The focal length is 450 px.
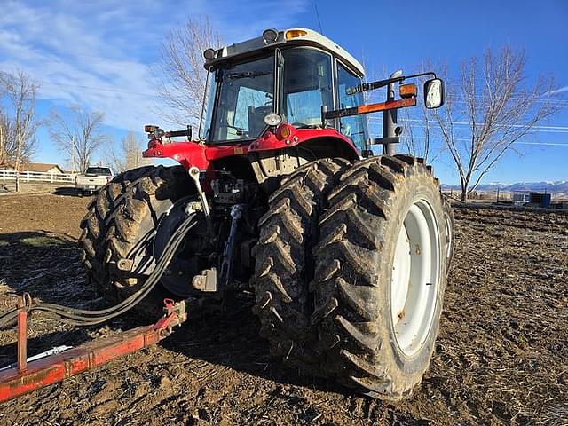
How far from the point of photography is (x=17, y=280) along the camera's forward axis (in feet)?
19.3

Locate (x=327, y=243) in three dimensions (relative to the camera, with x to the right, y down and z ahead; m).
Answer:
(0.24, 0.17, 2.50)

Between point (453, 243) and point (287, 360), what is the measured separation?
3278 millimetres

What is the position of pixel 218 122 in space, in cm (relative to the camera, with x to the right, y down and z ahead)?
(-64, -89, 440)

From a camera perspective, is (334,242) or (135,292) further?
(135,292)

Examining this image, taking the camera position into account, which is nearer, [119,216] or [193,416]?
[193,416]

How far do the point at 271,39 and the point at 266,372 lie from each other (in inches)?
100

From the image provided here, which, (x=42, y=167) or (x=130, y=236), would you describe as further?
(x=42, y=167)

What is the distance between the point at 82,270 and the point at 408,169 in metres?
5.16

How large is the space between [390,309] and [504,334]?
2032 mm

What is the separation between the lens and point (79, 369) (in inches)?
92.7

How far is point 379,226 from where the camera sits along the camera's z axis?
2512 millimetres

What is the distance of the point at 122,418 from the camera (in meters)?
2.57

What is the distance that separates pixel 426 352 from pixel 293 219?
1.40 metres

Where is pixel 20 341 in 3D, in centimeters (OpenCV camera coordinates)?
(-124, 60, 213)

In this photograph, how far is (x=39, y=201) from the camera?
15.9 meters

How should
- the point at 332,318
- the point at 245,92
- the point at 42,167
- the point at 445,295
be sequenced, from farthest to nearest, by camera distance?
the point at 42,167 → the point at 445,295 → the point at 245,92 → the point at 332,318

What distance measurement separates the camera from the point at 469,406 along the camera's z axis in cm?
276

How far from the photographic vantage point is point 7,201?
50.9ft

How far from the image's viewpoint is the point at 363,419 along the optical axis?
2559 millimetres

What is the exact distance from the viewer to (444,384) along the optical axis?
3.03 meters

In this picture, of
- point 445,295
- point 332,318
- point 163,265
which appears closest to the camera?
point 332,318

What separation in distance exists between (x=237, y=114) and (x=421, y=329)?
253cm
